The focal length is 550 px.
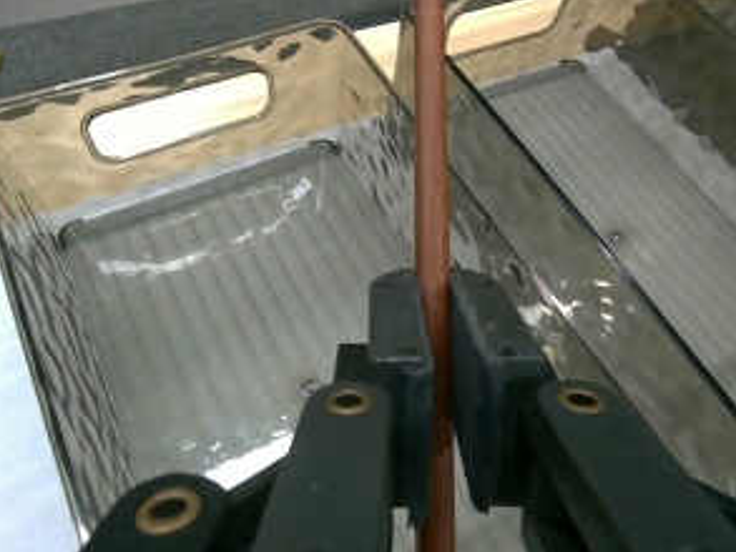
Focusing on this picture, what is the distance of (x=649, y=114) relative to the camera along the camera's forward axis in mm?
332

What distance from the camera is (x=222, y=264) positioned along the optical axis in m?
0.265

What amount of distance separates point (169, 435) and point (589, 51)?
340mm

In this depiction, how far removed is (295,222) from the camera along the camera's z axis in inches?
11.05

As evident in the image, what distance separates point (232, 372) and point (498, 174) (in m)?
0.144

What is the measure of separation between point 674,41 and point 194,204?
0.928 ft

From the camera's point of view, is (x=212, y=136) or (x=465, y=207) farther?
(x=212, y=136)

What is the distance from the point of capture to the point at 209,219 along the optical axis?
277 millimetres

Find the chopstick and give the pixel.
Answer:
[430,126]

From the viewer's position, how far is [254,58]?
246 mm

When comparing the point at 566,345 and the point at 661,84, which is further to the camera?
the point at 661,84

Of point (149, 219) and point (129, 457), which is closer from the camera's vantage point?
point (129, 457)

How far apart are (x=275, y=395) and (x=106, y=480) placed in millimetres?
74

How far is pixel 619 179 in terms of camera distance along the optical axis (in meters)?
0.315

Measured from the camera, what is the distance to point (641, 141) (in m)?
0.333

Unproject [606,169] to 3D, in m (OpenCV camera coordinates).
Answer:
(0.142, -0.063, 0.318)

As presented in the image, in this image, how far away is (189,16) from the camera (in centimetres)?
135.5

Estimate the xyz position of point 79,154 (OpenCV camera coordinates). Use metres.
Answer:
(-0.128, -0.054, 0.245)
